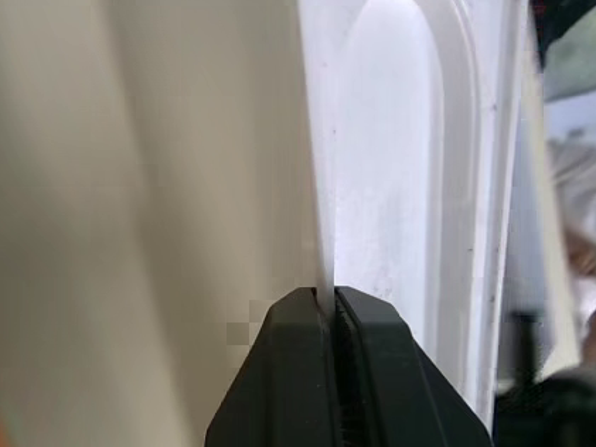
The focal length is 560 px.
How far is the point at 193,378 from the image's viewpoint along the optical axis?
5.56 inches

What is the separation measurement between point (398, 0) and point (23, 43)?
0.285 ft

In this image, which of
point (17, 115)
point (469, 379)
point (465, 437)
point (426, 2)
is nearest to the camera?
point (465, 437)

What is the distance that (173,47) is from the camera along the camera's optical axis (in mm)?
152

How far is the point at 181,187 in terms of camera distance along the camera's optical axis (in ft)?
0.485

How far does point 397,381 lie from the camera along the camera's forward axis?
0.068 metres

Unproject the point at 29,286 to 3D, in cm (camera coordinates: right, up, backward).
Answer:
(-5.3, -1.2, -10.6)

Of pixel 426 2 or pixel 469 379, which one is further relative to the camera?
pixel 469 379

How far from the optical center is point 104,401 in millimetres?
117

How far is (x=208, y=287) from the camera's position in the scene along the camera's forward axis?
0.151 metres

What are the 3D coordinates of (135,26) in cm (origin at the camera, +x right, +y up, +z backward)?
(-4.1, 5.0, -14.2)

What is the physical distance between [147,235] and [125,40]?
0.049 metres

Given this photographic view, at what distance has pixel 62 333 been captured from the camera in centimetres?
11.1

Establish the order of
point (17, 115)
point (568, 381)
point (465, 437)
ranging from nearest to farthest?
point (465, 437)
point (17, 115)
point (568, 381)

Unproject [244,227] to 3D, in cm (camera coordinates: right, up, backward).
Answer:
(-1.6, -0.1, -16.6)

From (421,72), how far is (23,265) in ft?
0.362

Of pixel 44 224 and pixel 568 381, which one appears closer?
pixel 44 224

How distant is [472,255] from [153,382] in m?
0.118

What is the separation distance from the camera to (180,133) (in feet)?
0.492

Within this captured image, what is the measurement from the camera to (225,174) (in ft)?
0.533

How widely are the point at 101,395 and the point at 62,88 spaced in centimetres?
6.8

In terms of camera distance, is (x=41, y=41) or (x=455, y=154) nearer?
(x=41, y=41)

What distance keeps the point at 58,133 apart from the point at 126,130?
1.9 cm
